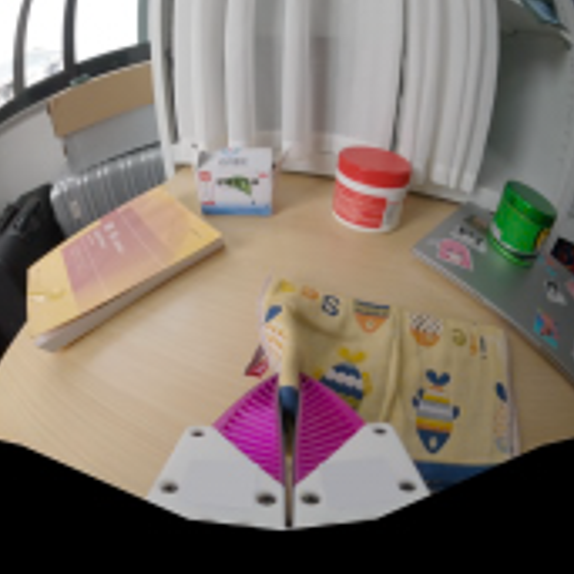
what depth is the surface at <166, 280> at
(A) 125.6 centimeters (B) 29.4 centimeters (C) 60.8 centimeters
B
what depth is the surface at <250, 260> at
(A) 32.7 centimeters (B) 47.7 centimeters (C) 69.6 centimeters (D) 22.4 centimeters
A
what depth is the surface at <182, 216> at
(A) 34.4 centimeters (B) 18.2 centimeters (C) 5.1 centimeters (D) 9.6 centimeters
A
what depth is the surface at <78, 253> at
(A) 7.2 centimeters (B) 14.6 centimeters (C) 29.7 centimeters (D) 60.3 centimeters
C
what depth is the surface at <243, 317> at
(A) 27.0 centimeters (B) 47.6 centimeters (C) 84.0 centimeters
A
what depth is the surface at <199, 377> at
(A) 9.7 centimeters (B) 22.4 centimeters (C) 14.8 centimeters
B
